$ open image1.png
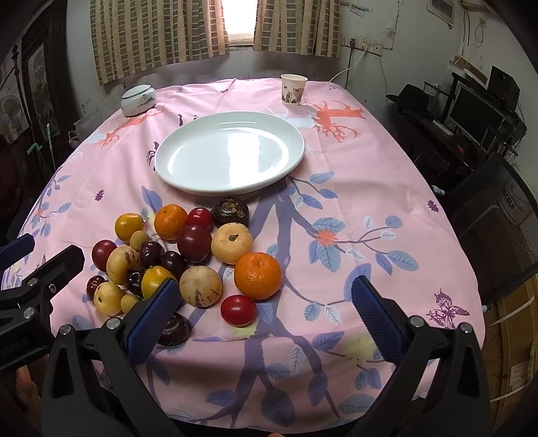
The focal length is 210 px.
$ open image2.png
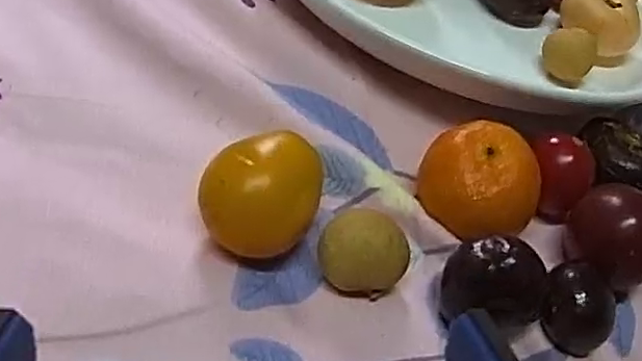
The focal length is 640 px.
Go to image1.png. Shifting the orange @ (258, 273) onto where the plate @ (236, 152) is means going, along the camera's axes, 5cm left, 17cm up and 17cm forward.
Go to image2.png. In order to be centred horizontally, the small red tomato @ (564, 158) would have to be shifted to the left.
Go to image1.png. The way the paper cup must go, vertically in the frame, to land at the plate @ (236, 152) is down.
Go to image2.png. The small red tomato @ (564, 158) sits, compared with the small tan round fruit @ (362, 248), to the right in the photo.
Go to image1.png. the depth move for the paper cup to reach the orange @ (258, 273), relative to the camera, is closer
